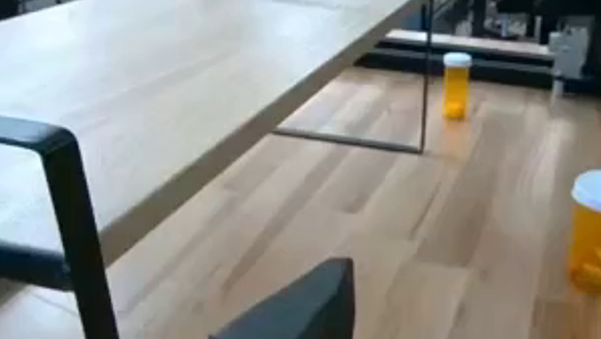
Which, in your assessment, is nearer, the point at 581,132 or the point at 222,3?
the point at 222,3

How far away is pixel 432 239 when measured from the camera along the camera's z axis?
444 mm

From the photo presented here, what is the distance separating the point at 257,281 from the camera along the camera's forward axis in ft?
1.36

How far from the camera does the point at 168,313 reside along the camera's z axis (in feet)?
1.28

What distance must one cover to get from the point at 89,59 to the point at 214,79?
0.229 feet

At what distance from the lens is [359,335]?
1.184 ft

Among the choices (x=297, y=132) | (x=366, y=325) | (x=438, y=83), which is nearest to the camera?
(x=366, y=325)

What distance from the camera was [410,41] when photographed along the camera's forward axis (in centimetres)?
82.0

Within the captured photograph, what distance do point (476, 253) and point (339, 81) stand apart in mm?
366

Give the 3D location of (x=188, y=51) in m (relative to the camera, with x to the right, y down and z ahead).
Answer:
(-0.054, -0.059, 0.347)

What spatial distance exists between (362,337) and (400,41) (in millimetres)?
534

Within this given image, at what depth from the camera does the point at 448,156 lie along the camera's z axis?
22.11 inches

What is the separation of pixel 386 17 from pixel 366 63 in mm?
384

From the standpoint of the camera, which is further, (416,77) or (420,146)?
(416,77)

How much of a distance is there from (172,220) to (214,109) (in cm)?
22.8

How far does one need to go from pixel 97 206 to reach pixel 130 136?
52 millimetres

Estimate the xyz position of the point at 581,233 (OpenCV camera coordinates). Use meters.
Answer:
(0.170, 0.039, 0.372)

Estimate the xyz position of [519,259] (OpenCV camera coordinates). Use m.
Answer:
(0.144, 0.060, 0.414)

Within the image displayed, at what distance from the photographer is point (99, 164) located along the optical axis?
23.1 centimetres

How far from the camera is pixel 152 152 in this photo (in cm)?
23.8

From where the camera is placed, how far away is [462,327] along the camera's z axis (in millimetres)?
359

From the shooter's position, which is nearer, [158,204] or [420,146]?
[158,204]

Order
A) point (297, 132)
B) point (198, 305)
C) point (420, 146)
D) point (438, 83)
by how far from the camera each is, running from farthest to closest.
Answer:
point (438, 83) > point (297, 132) > point (420, 146) > point (198, 305)
